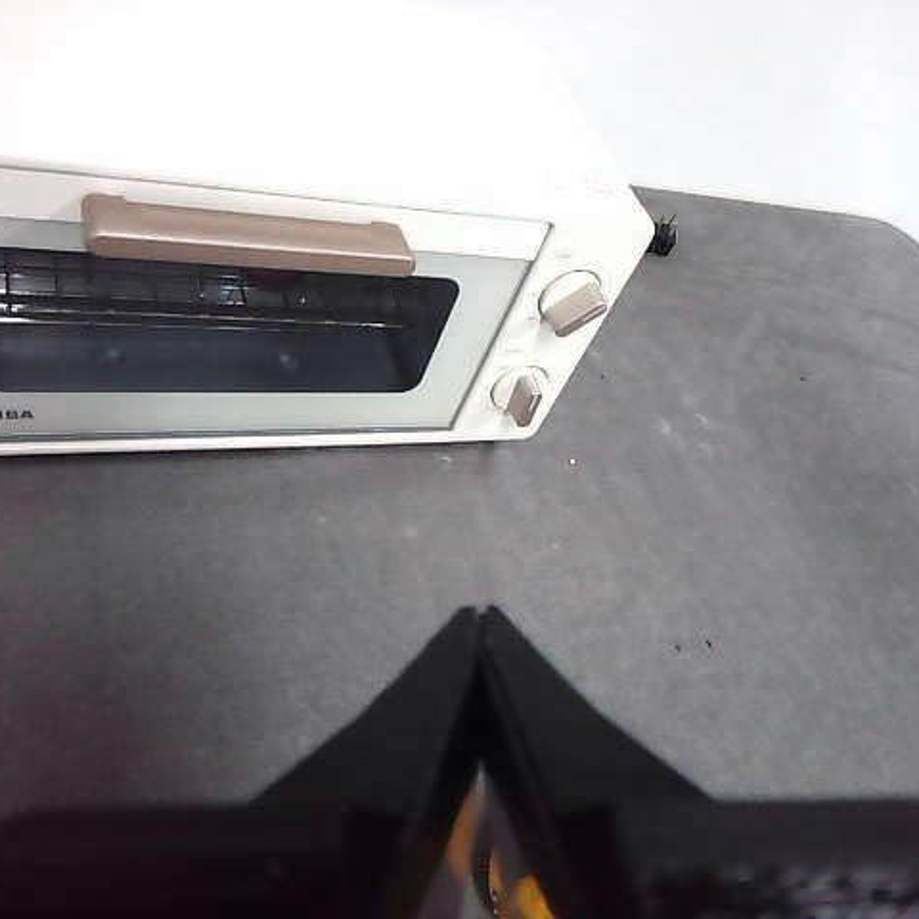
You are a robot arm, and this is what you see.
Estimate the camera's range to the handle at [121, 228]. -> 33.1 cm
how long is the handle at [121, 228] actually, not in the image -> 13.1 cm
